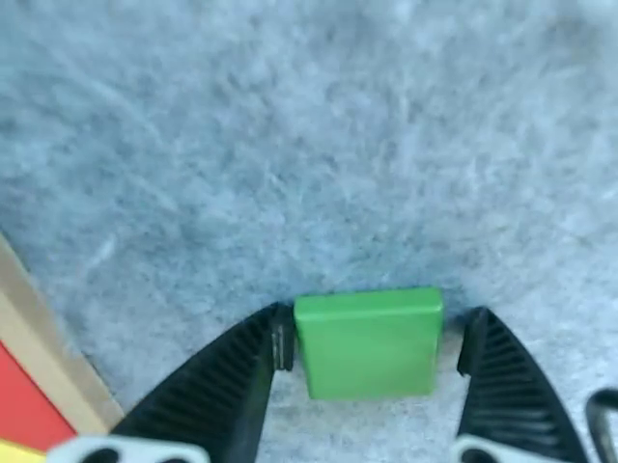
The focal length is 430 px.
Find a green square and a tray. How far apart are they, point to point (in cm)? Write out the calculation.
Green square: at (369, 340), depth ~ 10.8 cm
Tray: at (39, 360), depth ~ 11.3 cm
Gap in the image plane ~ 8.5 cm
Depth gap = 11.3 - 10.8 = 0.5 cm
Distance = sqrt(gap in the image plane**2 + depth gap**2) = sqrt(8.5**2 + 0.5**2) = 8.5 cm
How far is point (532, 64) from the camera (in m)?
0.077
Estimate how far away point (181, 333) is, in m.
0.120
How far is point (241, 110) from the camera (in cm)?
8.2
